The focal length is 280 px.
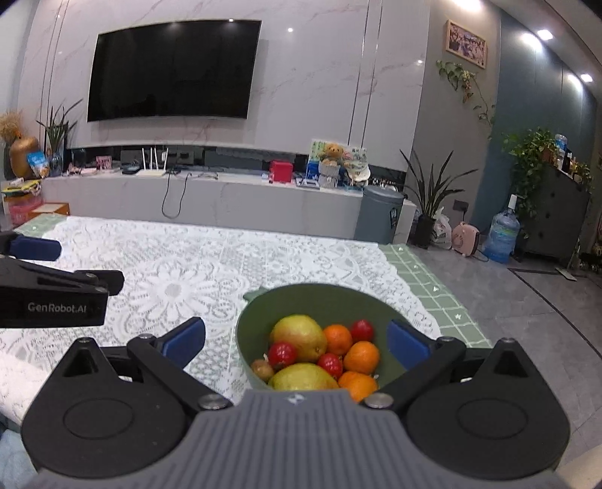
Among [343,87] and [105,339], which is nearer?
[105,339]

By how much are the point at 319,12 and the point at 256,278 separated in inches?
75.77

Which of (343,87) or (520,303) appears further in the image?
(343,87)

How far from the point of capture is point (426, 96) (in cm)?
170.5

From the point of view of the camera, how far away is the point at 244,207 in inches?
66.94

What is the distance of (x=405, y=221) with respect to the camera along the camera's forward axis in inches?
71.80

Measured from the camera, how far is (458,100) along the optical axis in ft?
5.61

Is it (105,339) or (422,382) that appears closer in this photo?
(422,382)

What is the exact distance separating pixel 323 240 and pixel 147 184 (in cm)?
137.9

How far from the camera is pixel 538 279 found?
5.791ft

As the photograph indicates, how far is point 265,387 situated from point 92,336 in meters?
0.27

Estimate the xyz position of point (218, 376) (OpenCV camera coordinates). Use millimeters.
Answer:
(-92, 143, 298)

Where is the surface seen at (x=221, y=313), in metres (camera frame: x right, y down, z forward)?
(-0.112, 0.089, 0.402)

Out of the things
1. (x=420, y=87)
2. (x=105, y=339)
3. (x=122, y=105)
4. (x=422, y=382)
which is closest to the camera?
(x=422, y=382)

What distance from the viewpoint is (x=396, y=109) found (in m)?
1.74

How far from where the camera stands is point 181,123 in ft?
5.44

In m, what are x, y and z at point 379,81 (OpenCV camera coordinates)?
(0.575, -1.202, 1.653)

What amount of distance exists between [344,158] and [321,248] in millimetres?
1343

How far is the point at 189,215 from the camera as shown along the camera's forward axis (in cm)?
168.0

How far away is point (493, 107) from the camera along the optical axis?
5.610 feet

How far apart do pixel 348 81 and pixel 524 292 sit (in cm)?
193.6

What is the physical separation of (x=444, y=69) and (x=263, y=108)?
4.709 ft

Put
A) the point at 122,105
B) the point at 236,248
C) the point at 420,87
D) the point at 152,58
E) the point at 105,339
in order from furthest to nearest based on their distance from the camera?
the point at 420,87 > the point at 122,105 > the point at 152,58 > the point at 236,248 > the point at 105,339
